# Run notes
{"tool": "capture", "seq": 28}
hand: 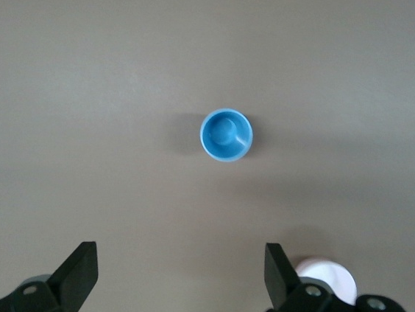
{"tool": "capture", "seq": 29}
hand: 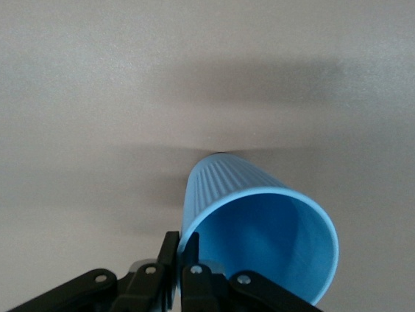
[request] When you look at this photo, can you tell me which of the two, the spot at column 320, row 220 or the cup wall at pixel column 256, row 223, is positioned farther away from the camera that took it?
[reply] The cup wall at pixel column 256, row 223.
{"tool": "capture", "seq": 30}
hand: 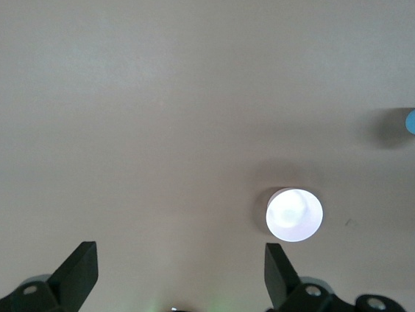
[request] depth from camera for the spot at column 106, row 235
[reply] 67.2 cm.
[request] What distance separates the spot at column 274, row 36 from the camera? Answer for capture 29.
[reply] 21.4 cm.
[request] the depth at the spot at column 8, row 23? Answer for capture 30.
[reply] 56.3 cm.
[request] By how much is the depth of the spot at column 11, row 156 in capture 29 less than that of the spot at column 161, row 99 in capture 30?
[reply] 36.6 cm.
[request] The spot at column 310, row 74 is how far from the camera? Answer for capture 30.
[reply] 58.8 cm.
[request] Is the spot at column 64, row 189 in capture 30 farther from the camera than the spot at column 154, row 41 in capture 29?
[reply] Yes.
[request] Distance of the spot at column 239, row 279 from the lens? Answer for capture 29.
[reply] 11.2 cm.
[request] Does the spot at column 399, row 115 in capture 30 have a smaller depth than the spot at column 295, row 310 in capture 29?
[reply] No.
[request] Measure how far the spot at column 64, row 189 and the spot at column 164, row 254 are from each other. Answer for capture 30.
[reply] 27.8 cm.
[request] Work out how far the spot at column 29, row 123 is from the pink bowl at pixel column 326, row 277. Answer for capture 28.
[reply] 69.2 cm.
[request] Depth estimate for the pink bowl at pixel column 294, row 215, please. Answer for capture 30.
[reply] 65.7 cm.
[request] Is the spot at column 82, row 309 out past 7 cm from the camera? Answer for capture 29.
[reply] Yes.
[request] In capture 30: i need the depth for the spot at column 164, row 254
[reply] 68.3 cm.
